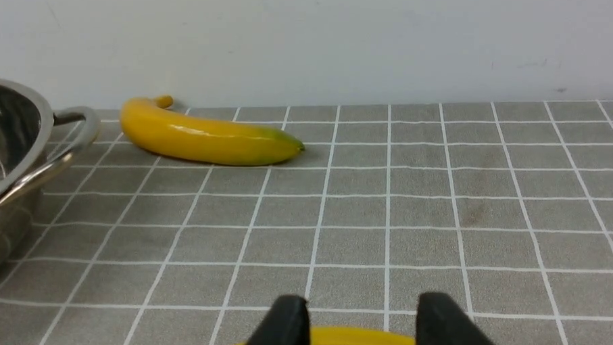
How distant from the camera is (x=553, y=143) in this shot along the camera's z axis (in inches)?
19.45

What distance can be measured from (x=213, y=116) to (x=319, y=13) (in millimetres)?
139

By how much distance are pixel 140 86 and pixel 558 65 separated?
0.393m

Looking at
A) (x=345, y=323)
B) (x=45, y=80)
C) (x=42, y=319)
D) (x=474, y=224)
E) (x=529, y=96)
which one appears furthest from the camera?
(x=45, y=80)

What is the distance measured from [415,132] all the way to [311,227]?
0.157 meters

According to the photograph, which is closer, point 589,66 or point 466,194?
point 466,194

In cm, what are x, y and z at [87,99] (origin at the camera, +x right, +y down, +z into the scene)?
(-21.4, -7.1, 61.8)

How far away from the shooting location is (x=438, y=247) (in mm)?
395

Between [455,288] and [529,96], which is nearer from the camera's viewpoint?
[455,288]

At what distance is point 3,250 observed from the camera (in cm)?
39.5

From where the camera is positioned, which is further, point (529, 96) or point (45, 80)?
point (45, 80)

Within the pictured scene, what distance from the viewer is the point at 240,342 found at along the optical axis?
1.121 ft

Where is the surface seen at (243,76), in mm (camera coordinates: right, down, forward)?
(-59, -91, 586)

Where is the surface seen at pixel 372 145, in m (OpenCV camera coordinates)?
(0.056, -0.023, 0.517)

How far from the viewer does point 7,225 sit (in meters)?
0.387

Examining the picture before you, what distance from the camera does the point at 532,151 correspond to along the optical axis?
19.13 inches

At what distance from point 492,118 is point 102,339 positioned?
0.366m

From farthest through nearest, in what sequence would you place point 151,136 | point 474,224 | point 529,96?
point 529,96 > point 151,136 > point 474,224

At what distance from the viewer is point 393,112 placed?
0.568 m

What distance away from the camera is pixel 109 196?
0.483 meters

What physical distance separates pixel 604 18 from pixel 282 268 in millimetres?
357

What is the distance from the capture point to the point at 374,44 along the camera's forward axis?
555 mm

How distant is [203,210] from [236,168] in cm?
6.1
